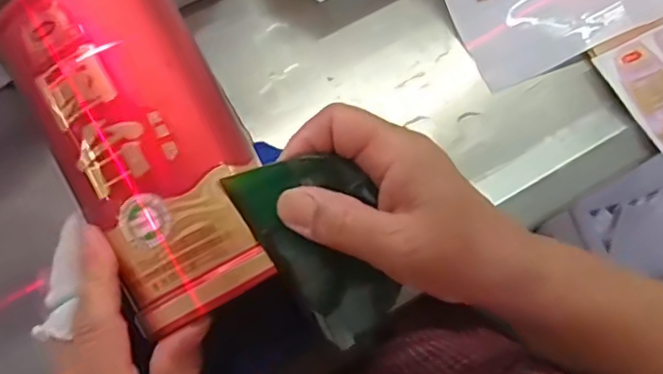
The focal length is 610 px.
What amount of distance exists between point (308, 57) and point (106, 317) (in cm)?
23.1

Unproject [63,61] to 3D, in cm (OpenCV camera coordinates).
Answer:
(-11.5, -5.4, 26.1)

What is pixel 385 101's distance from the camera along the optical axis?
412mm

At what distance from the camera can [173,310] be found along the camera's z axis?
272 millimetres

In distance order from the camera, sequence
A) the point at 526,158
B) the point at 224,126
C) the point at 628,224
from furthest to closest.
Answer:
the point at 628,224, the point at 526,158, the point at 224,126

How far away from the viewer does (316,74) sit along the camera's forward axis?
0.418 m

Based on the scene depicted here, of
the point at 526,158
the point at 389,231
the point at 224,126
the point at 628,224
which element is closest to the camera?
the point at 389,231

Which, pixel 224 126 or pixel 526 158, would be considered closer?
pixel 224 126

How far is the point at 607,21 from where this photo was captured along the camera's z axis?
42.3 centimetres

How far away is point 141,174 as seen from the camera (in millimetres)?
262

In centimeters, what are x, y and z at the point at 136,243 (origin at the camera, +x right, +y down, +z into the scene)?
(-8.5, 2.4, 26.5)

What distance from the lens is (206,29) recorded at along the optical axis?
0.424m

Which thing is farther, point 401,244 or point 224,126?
point 224,126

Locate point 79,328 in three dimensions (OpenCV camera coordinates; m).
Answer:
(-0.109, 0.061, 0.263)

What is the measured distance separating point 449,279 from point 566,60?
0.719 ft

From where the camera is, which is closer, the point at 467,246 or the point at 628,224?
the point at 467,246

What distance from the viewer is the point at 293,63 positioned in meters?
0.421

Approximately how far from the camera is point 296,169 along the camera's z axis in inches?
10.84

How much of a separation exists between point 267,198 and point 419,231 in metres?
0.069

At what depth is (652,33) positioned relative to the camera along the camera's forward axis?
0.410m

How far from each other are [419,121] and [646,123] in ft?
0.474

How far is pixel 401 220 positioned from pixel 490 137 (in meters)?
0.174

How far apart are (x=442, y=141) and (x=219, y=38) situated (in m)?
0.169
